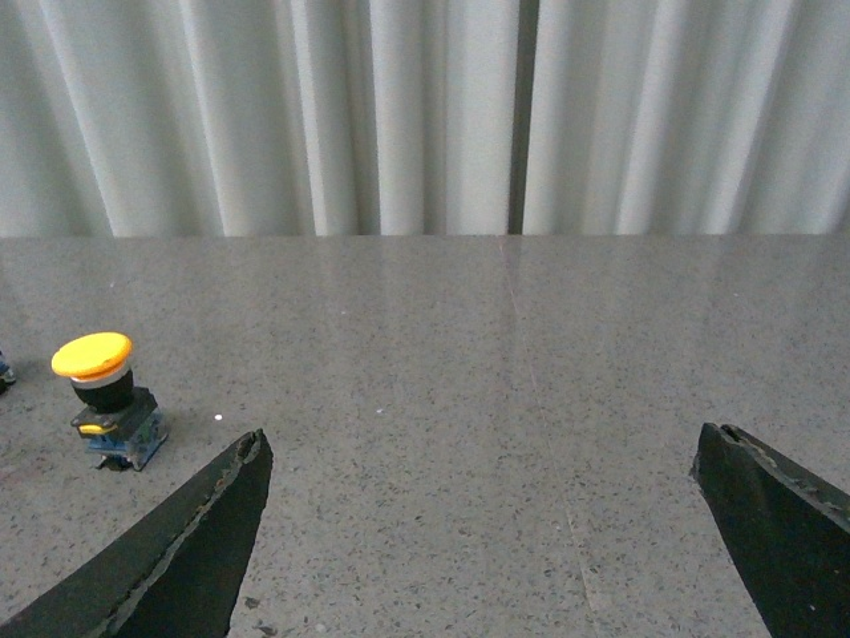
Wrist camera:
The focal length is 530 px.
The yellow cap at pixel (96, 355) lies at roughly 28.8 cm from the camera.
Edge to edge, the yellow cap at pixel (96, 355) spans 3.8 cm.
